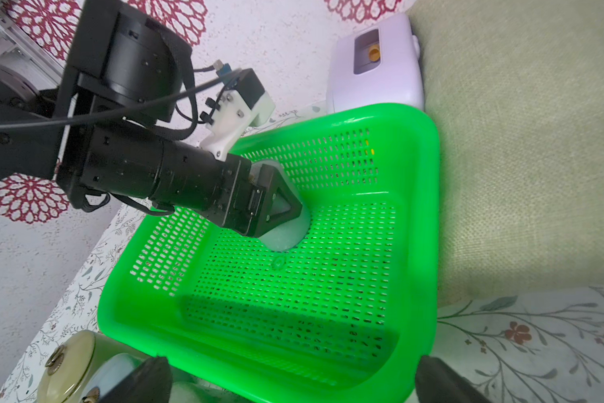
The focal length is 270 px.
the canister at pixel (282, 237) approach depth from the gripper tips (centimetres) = 23.8
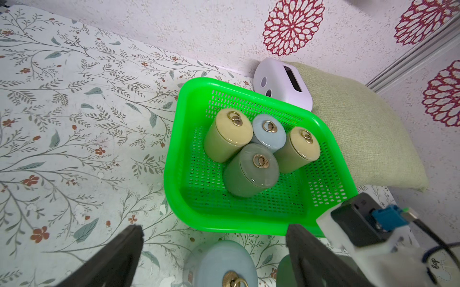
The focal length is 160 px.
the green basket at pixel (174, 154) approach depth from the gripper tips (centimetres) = 13.3
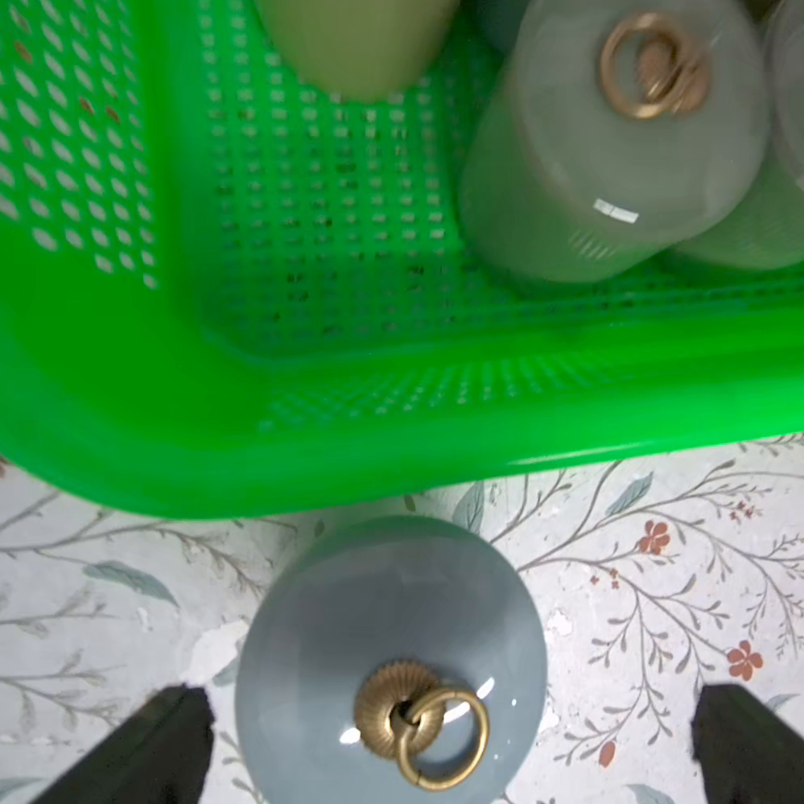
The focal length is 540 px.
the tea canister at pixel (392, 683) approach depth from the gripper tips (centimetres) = 2.2
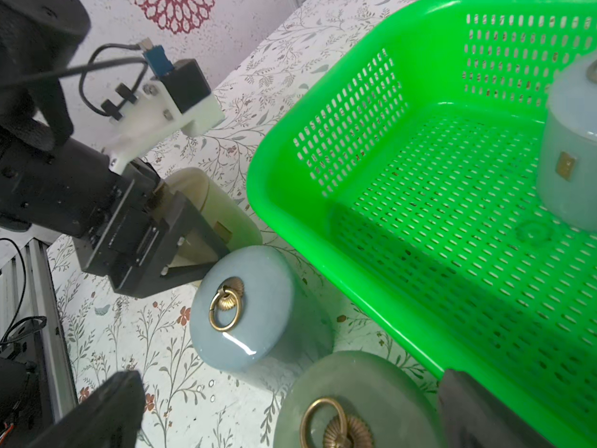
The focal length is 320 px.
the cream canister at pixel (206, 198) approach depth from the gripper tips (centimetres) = 15.7
